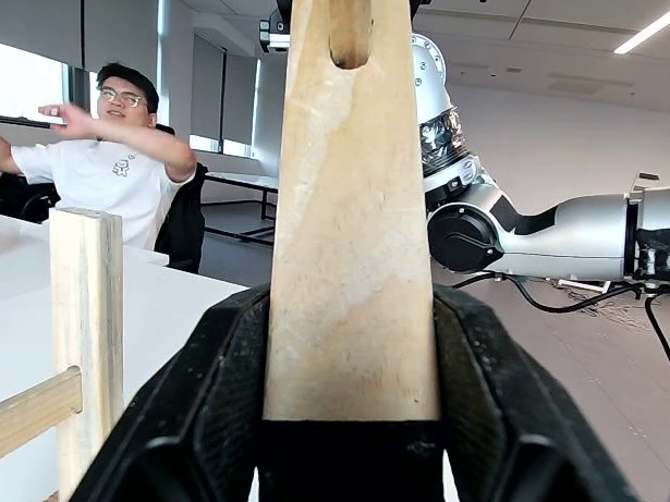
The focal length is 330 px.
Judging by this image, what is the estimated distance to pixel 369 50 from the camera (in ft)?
0.292

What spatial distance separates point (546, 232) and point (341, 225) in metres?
0.270

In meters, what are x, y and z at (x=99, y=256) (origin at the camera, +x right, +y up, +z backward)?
(-0.138, -0.004, -0.198)

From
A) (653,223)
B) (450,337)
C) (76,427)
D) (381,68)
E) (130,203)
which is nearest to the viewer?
(450,337)

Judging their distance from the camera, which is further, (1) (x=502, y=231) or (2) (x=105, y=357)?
(1) (x=502, y=231)

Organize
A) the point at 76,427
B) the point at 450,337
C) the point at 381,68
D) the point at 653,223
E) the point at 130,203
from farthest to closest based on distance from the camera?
the point at 130,203 → the point at 653,223 → the point at 76,427 → the point at 381,68 → the point at 450,337

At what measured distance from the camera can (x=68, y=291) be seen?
0.199m

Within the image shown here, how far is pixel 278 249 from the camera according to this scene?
0.079 meters

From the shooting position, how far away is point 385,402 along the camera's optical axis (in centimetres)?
6.7

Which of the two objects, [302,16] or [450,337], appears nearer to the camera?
[450,337]

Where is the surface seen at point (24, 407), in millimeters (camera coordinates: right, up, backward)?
(-163, -82, -171)

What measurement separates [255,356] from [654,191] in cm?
32.6

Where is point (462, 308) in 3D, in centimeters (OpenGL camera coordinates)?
(2.6, -1.2, -6.7)

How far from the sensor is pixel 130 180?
3.268ft

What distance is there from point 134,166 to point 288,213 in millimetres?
1109

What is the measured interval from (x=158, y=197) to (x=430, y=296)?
1128mm

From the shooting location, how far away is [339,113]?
0.086 m

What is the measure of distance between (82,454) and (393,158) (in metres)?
0.243

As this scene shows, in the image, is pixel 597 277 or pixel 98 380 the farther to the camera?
pixel 597 277

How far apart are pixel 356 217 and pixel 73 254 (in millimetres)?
198

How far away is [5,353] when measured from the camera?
39.6 cm

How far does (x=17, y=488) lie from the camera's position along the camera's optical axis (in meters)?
0.246

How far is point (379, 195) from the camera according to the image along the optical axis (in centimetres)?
8.0
